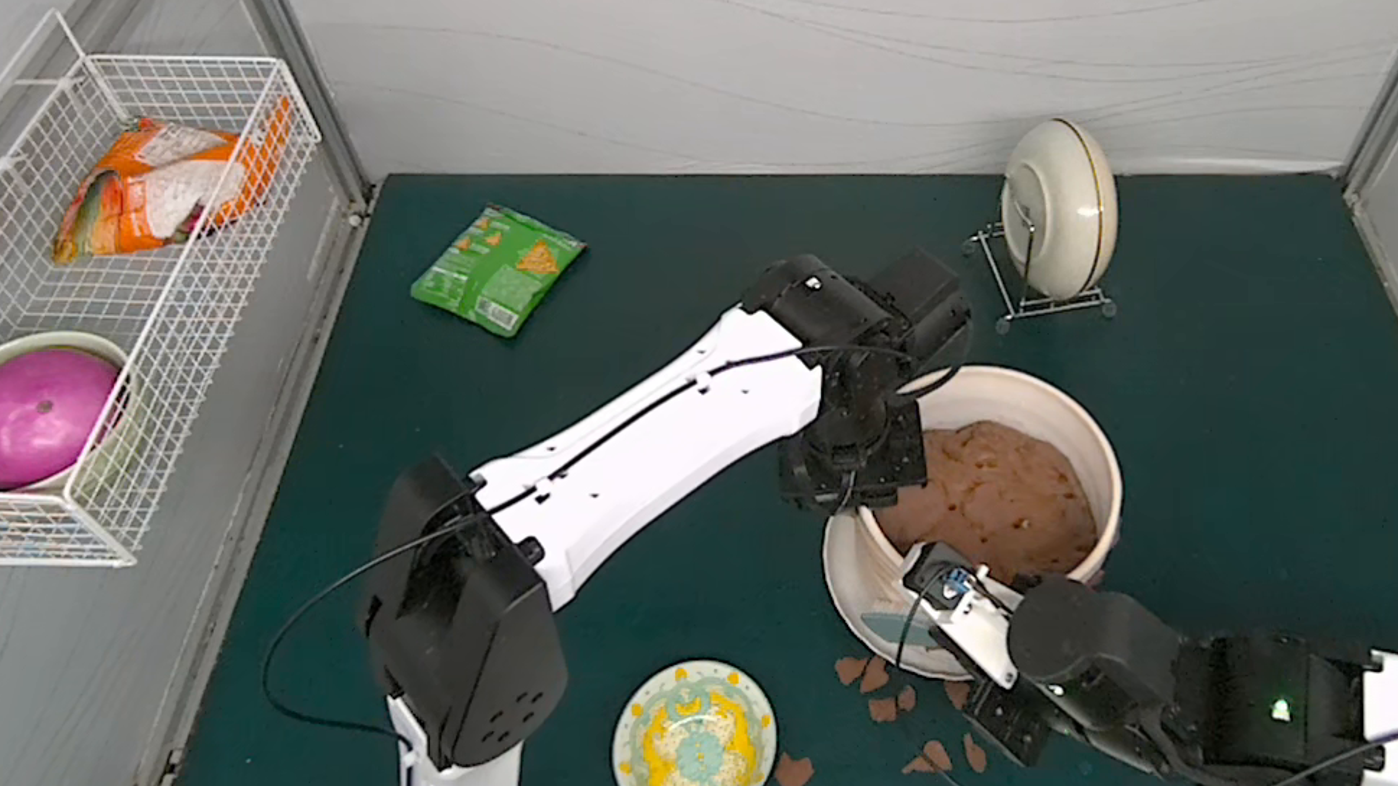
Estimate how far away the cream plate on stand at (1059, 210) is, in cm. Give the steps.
Physical span ≈ 17.7 cm
Endpoints: (1059, 118), (1059, 302)
Apparent span = 302 − 118 = 184 px
Focal length ≈ 1060 px
Distance = focal length × physical span / apparent span = 1060 × 17.7 / 184 = 102.0 cm
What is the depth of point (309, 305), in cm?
117.6
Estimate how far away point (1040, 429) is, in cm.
88.2
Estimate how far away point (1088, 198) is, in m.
0.976
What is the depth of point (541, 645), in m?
0.472
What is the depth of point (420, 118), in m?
1.202
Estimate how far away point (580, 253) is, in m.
1.151
